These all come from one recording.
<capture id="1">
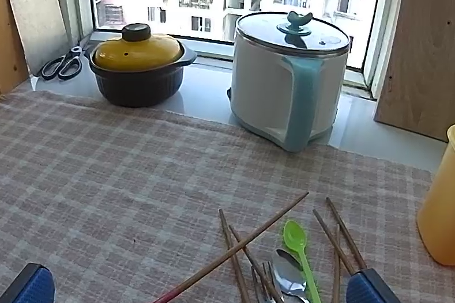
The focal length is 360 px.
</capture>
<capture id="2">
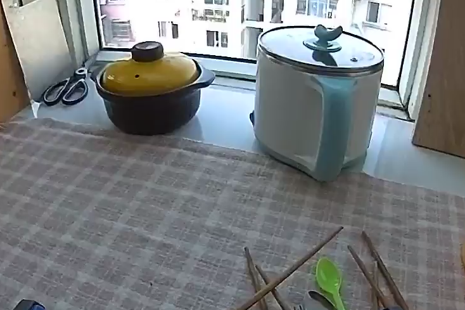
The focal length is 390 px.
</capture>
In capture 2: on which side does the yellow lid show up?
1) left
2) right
1)
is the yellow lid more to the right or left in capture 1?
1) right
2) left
2)
